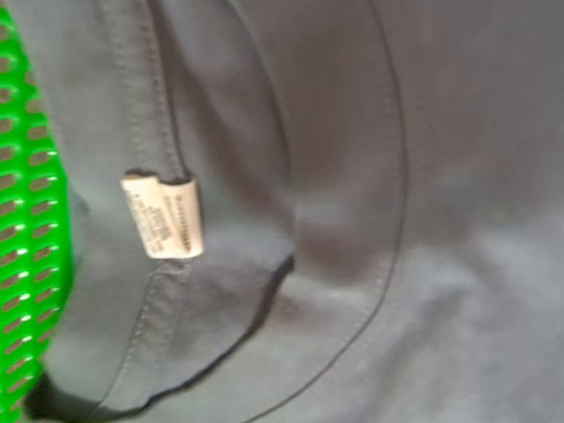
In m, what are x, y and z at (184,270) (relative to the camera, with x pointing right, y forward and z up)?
(-0.029, 0.134, -0.016)

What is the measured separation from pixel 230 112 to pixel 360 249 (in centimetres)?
4.6

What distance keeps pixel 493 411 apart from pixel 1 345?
5.36 inches

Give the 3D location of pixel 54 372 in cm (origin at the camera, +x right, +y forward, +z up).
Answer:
(-7.6, 14.8, -5.0)

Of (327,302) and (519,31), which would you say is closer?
(519,31)

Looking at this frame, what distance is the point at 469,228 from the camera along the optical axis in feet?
0.372

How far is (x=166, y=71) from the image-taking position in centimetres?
11.2

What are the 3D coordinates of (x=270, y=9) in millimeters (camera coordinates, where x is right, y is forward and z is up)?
(-3, 106, 42)

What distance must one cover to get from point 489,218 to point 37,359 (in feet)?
0.454

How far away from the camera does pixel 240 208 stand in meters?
0.125

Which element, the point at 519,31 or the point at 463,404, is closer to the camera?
the point at 519,31

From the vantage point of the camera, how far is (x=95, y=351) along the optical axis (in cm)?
14.3

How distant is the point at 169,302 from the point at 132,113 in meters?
0.053

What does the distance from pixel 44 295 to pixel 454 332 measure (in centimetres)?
12.0

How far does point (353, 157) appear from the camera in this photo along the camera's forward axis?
0.385 feet

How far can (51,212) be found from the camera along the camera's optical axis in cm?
13.9

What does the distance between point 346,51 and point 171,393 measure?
0.106 metres

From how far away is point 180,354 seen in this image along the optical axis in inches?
5.49

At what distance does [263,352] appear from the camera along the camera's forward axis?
0.446 feet

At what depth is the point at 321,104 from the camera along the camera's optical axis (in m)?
0.114

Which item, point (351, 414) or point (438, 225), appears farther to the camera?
point (351, 414)
